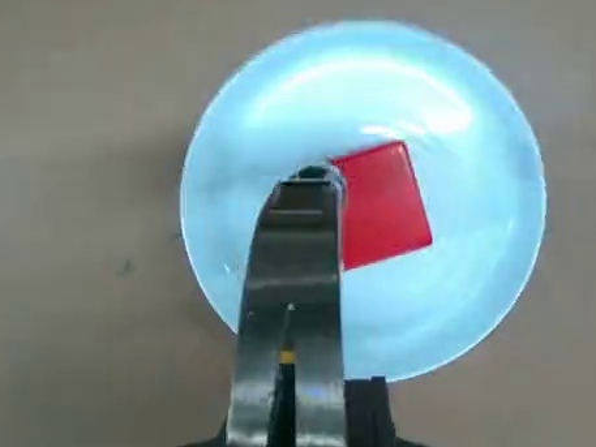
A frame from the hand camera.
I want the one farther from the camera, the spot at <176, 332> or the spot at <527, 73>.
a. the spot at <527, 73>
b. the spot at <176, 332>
b.
